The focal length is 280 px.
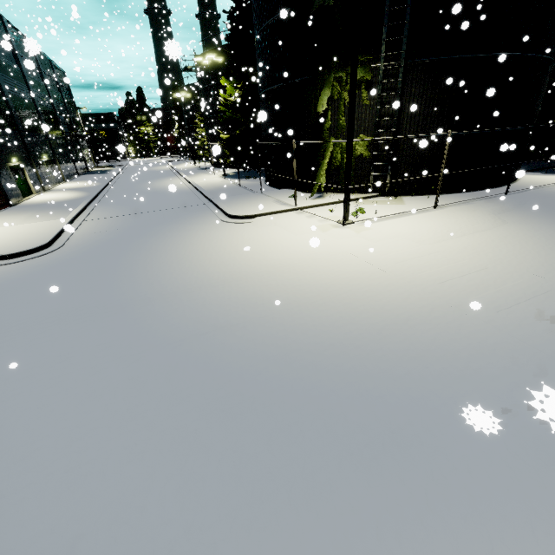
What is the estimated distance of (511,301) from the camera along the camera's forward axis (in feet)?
19.7

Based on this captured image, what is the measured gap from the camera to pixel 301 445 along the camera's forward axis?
11.4ft

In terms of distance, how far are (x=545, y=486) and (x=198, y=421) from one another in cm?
405

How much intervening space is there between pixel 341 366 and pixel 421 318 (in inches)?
87.9

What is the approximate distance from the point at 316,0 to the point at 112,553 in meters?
18.9

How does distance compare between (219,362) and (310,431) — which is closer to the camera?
(310,431)

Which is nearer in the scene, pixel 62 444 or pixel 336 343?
pixel 62 444

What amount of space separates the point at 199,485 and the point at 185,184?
25948mm

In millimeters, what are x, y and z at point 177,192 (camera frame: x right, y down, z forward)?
(-7946, -6777, 22016)

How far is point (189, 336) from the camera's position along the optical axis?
5.55 metres

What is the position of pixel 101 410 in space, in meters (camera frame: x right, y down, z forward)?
(-2.62, 1.98, 4.12)

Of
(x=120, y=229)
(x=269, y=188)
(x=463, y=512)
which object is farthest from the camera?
(x=269, y=188)

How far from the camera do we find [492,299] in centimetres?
611

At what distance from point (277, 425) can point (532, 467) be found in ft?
9.58

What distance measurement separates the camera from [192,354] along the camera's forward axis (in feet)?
16.7

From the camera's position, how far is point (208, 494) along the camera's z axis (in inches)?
120

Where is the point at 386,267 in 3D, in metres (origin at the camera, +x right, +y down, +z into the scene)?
(3.07, -0.28, 7.83)

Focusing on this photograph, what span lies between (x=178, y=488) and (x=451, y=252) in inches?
351

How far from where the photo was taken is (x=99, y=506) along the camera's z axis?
9.91ft

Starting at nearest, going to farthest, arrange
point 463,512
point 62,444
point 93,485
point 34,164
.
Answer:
1. point 463,512
2. point 93,485
3. point 62,444
4. point 34,164

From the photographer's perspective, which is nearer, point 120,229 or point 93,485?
point 93,485

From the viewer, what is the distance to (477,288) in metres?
6.56

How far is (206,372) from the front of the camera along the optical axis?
4676 millimetres
